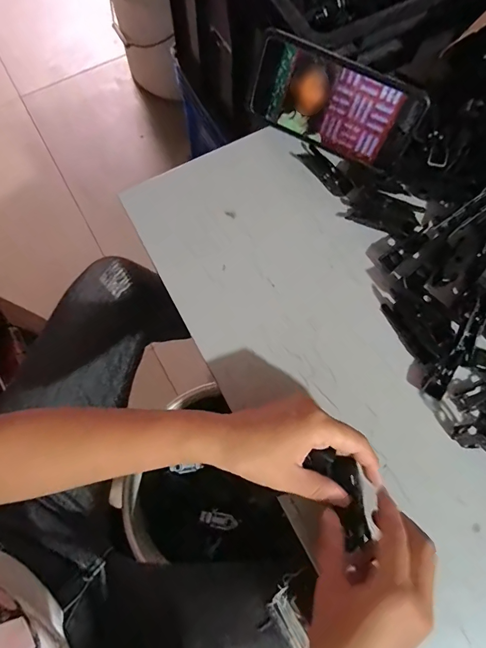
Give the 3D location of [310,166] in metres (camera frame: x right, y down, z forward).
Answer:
(0.071, -0.166, 0.413)

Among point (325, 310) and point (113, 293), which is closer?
point (325, 310)

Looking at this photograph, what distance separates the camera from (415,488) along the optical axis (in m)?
0.33

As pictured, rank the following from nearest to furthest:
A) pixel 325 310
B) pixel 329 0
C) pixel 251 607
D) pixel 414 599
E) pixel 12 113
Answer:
pixel 414 599
pixel 325 310
pixel 251 607
pixel 329 0
pixel 12 113

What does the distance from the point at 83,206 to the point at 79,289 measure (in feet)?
2.44

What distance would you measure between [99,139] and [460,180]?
1.02m

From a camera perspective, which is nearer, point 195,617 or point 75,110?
point 195,617

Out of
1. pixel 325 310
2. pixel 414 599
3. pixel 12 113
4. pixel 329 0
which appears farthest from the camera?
pixel 12 113

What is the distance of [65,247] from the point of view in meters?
1.15

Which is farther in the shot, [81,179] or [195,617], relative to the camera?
[81,179]

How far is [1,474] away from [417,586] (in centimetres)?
28.8

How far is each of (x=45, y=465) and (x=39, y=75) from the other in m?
1.24

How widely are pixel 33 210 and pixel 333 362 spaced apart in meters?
1.05

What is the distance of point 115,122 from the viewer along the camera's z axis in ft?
3.68

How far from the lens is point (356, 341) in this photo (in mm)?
373

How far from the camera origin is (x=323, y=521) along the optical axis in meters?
0.30

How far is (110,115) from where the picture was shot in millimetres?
1120

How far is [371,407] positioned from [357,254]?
0.492ft

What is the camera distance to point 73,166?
1.10m

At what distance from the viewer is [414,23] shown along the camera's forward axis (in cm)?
40.9

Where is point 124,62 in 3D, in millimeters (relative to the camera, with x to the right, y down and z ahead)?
(-347, -766, 1154)

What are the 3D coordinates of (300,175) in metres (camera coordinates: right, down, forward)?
(0.060, -0.156, 0.413)

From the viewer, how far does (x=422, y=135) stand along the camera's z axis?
39.0 cm
